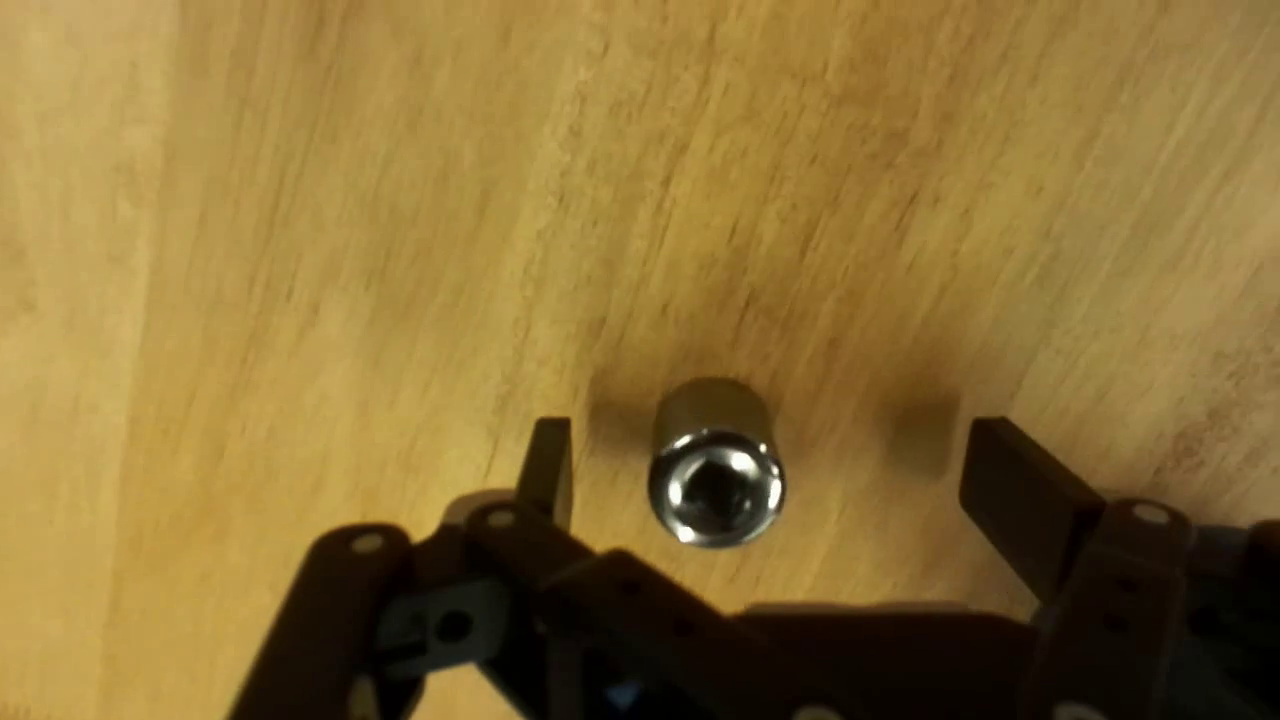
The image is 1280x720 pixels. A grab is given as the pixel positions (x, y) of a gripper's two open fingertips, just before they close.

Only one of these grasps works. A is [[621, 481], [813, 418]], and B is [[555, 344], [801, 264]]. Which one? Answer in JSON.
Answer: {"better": "A", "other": "misses"}

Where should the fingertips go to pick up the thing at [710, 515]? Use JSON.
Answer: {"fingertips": [[605, 451], [831, 446]]}

